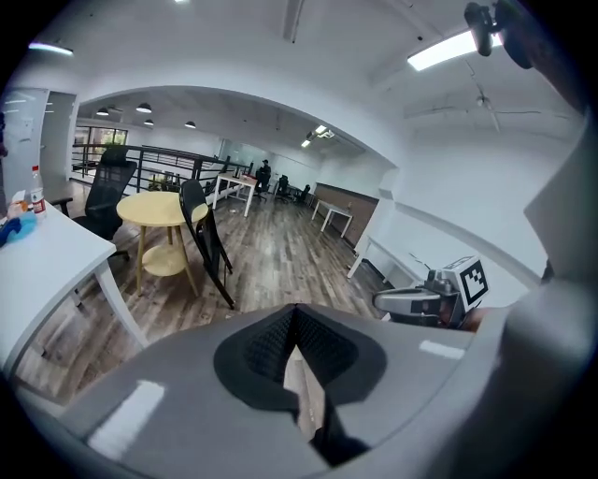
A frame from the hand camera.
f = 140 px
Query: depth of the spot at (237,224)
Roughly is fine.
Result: About 2.5 m.
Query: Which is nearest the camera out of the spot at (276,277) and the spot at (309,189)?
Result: The spot at (276,277).
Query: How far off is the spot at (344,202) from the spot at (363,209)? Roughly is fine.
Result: About 1.1 m.
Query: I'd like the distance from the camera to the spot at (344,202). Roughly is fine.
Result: About 4.6 m.
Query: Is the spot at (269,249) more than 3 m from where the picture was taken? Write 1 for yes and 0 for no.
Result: 0
